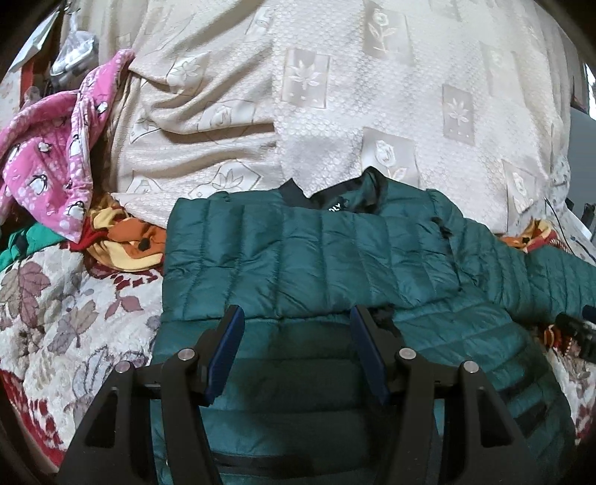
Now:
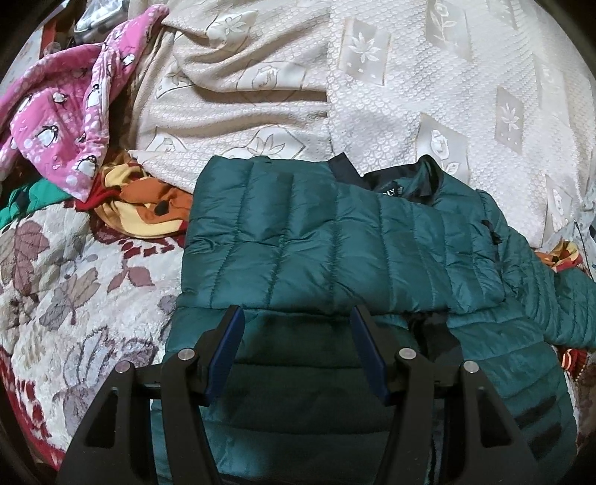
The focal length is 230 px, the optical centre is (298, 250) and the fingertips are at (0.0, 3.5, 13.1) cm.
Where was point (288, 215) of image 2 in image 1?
[241, 241]
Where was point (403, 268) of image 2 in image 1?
[342, 274]
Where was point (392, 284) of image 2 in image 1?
[329, 288]
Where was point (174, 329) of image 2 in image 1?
[158, 339]
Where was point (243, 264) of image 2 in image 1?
[207, 285]
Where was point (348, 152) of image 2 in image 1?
[296, 177]
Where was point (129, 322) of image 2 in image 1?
[124, 340]
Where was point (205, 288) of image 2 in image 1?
[179, 306]
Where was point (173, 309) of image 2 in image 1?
[158, 326]
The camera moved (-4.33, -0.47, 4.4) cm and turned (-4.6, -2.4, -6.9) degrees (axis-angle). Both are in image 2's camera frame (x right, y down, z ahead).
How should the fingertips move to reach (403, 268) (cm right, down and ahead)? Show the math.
In image 1: (342, 274)
Lens distortion: too large to triangulate
Estimated depth ≈ 19.4 cm
Right of the camera ≈ 9.7 cm
Down from the camera ≈ 1.7 cm
From the fingertips = (right, down, depth) - fingertips = (9.7, 1.7, 19.4) - (0.0, 3.5, 13.1) = (9.7, -1.8, 6.3) cm
Is that point where the fingertips would close? no
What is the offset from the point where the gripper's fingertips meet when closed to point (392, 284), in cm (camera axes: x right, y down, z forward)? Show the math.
In image 1: (329, 288)
Lens distortion: too large to triangulate
Estimated depth ≈ 18.3 cm
Right of the camera ≈ 8.1 cm
Down from the camera ≈ 2.9 cm
From the fingertips = (right, down, depth) - fingertips = (8.1, 2.9, 18.3) - (0.0, 3.5, 13.1) = (8.1, -0.6, 5.2) cm
Is that point where the fingertips would close? no
